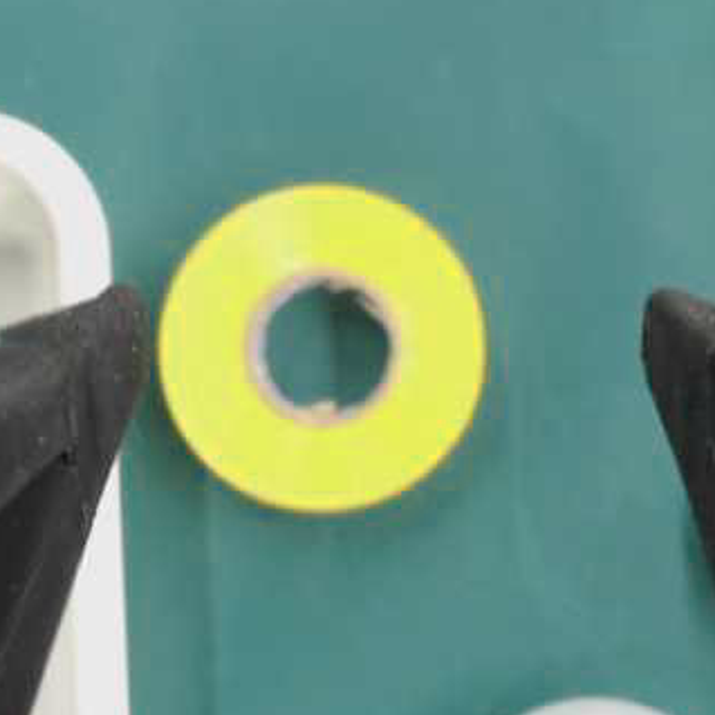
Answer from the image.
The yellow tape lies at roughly 325 millimeters from the camera.
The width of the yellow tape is 74 millimeters.
